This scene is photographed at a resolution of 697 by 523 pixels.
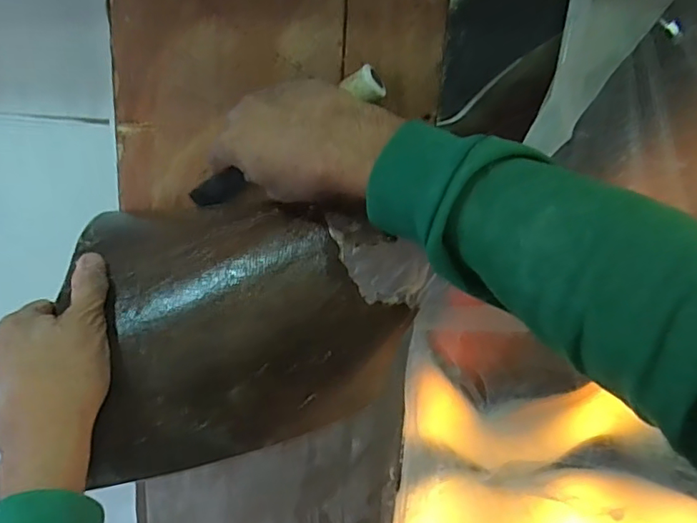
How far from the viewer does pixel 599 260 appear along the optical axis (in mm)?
262

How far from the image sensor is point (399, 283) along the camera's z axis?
40.6 centimetres

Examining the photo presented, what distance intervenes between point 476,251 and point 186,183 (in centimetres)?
31.5

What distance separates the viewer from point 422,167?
11.97 inches

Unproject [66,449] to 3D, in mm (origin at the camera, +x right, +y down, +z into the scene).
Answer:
(-166, 111, 311)

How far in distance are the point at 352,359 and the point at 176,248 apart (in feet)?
0.54

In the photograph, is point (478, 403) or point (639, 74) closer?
point (639, 74)

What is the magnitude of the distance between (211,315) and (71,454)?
0.12 meters

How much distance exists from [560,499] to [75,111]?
57.7 centimetres

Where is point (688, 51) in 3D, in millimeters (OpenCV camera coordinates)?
(231, -143, 388)

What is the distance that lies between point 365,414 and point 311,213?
220mm

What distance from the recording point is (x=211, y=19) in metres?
0.47

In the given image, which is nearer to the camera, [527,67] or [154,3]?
[527,67]

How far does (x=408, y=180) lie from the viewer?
31.0 cm

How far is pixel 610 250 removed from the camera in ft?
0.85

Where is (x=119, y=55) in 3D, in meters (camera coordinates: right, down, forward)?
(-0.213, -0.191, 0.494)

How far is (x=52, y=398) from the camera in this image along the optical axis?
32.5 cm

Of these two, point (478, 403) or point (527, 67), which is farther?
point (478, 403)

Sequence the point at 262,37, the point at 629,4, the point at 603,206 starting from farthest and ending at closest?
the point at 262,37 > the point at 629,4 > the point at 603,206

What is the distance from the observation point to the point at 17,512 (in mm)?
286

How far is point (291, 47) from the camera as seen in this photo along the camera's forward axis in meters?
0.46

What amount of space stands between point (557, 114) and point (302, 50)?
20.9cm

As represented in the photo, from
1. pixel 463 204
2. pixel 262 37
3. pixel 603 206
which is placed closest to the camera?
pixel 603 206
